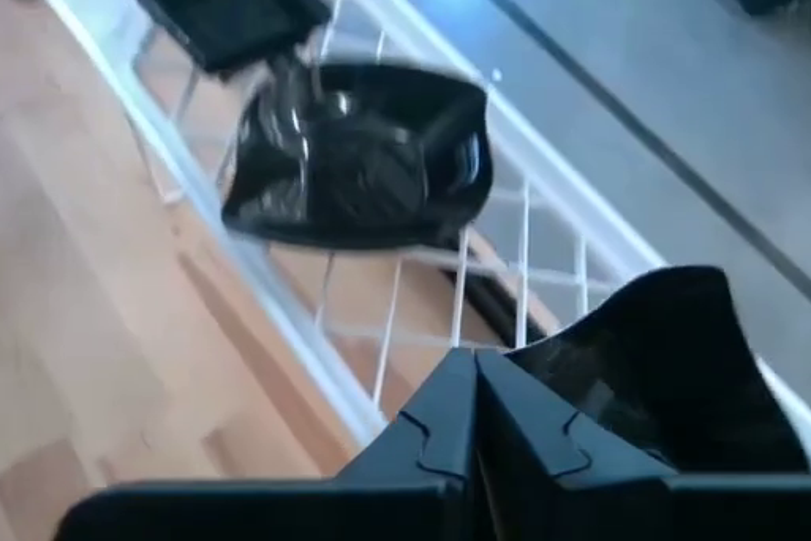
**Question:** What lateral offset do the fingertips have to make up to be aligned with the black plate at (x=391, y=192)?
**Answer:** 1 inch to the left.

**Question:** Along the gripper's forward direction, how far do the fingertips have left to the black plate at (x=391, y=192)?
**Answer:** 3 inches.

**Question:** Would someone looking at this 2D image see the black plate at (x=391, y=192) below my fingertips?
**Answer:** No.

